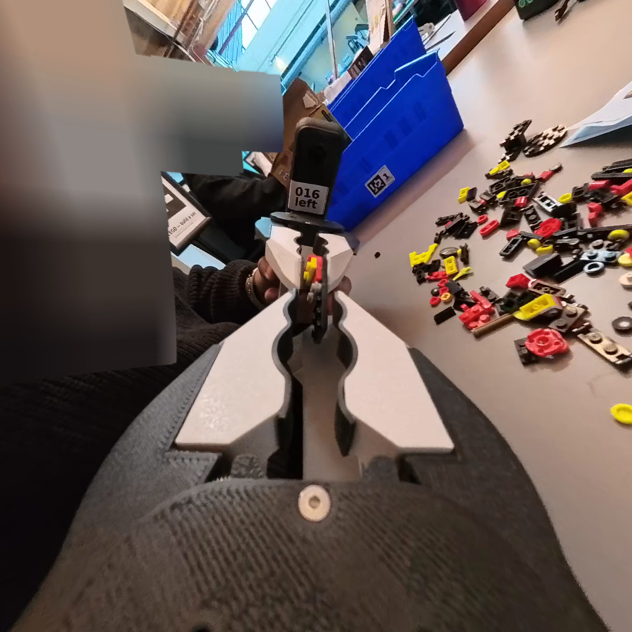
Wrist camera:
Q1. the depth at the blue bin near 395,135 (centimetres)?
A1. about 38.8 centimetres

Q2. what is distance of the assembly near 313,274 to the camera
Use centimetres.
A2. about 15.8 centimetres

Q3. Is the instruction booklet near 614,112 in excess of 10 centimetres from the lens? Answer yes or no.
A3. yes

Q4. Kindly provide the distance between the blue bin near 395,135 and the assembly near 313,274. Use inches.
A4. about 13.7 inches

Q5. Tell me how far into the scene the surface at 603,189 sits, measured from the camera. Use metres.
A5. about 0.174 metres

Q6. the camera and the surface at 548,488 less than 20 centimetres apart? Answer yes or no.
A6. yes

